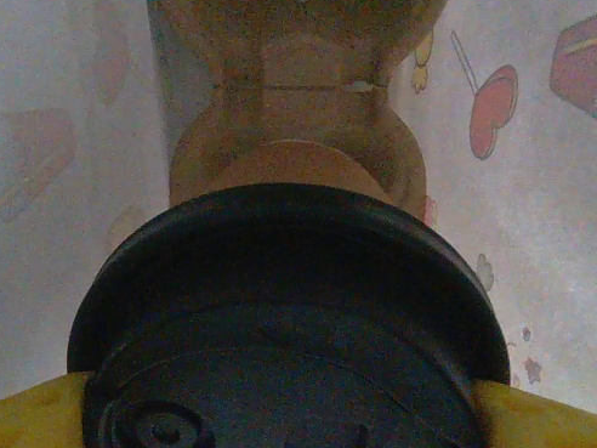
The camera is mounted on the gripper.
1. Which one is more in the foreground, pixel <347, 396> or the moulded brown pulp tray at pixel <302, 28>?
Pixel <347, 396>
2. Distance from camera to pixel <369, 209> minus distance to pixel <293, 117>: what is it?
-11.6 cm
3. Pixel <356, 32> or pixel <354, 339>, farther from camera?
Pixel <356, 32>
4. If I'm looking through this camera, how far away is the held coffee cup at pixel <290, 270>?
7.1 cm
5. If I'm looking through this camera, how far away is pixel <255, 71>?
18.8 cm
